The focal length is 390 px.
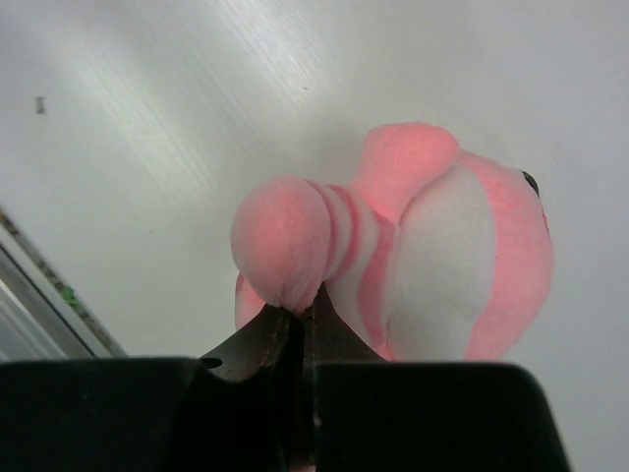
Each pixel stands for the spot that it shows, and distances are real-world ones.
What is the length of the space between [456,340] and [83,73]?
0.286 metres

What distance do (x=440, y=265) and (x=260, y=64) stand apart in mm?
185

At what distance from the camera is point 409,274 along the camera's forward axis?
0.156 meters

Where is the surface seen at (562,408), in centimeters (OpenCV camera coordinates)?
(18.8, 12.9, 29.3)

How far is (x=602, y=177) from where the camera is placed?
262mm

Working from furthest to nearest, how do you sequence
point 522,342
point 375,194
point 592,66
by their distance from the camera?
point 522,342, point 592,66, point 375,194

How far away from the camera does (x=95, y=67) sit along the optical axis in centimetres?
26.2

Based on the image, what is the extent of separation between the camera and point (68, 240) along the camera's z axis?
0.285 meters

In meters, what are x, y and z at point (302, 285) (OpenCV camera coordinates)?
(-0.004, 0.014, 0.117)

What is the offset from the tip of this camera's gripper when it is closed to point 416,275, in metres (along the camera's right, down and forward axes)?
(0.045, -0.004, 0.007)

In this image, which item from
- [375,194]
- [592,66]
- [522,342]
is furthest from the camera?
[522,342]

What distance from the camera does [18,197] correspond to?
0.920ft

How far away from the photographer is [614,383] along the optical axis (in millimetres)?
288

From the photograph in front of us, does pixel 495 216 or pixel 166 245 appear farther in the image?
pixel 166 245

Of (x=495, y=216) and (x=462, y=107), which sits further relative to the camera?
(x=462, y=107)

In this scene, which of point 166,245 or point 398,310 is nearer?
point 398,310

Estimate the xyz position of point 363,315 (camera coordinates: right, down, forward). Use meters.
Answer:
(0.018, 0.030, 0.151)

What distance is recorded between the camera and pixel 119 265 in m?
0.287

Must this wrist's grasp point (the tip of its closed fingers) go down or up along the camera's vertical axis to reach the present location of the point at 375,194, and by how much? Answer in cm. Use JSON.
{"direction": "up", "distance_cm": 3.7}

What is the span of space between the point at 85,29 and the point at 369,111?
198 mm

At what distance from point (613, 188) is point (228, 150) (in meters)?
0.266

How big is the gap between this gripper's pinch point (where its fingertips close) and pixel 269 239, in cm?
4.0

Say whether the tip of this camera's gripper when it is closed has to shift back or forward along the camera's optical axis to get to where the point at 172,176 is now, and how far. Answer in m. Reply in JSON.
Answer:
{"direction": "forward", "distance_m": 0.124}

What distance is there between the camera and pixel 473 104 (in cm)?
25.7

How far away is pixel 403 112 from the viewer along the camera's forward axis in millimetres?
260

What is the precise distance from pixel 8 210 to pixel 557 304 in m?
0.407

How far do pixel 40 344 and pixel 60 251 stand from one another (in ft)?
0.260
